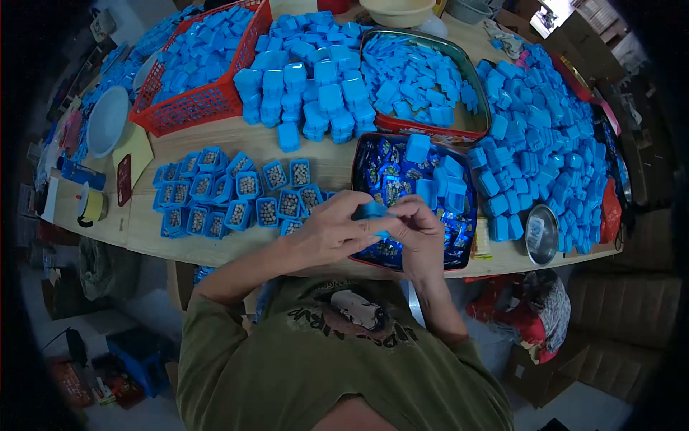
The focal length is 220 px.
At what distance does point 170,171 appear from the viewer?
1.268ft

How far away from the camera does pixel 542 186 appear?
1.439 feet

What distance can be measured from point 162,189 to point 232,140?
0.677 feet

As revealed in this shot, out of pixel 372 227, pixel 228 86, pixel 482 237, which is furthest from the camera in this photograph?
pixel 482 237

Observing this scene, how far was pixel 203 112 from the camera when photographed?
1.373 feet

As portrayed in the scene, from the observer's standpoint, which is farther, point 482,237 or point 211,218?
point 482,237

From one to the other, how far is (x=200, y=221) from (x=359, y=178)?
0.346 m

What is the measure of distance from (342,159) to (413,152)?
0.492 ft

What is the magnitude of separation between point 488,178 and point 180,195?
692mm

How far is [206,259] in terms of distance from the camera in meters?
0.404

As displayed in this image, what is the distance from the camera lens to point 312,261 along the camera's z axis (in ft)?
0.892

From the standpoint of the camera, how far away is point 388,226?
26.0cm

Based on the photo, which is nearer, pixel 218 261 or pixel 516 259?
pixel 218 261

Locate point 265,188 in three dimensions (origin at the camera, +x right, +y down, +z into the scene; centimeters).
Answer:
(-18.2, -6.9, 43.4)

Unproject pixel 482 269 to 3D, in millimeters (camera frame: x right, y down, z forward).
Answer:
(306, 112, 446)

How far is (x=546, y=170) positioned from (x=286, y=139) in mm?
656

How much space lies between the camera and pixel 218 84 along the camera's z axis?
332mm

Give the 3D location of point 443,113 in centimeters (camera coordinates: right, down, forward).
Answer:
(22.7, -27.1, 47.1)

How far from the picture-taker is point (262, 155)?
44.8 cm

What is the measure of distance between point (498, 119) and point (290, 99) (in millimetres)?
476

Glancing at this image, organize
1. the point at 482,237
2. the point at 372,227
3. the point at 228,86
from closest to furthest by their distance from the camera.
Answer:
the point at 372,227 → the point at 228,86 → the point at 482,237

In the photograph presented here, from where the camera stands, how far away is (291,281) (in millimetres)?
421

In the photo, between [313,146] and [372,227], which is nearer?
[372,227]
